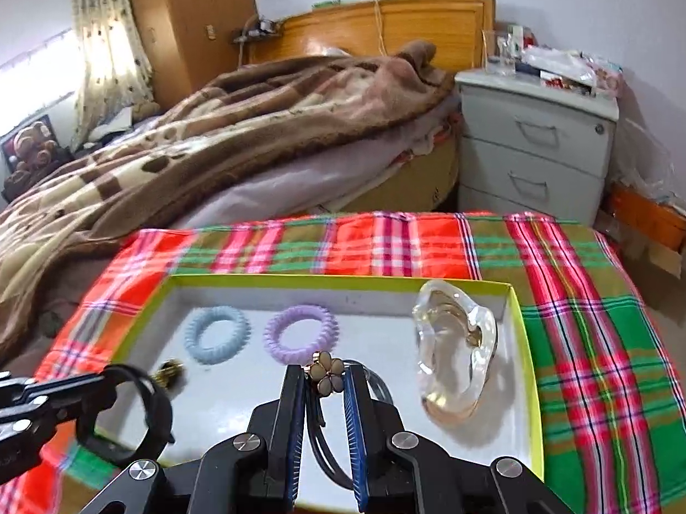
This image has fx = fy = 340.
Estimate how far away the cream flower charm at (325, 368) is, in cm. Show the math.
Actual span ≈ 1.7 cm
Edges: (321, 351), (331, 393)
Apparent span = √((331 − 321)² + (393 − 351)²) = 43 px
Depth = focal length × actual span / apparent span = 340 × 1.7 / 43 = 13.4 cm
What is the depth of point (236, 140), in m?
0.560
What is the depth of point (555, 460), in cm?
14.2
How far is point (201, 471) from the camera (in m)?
0.066
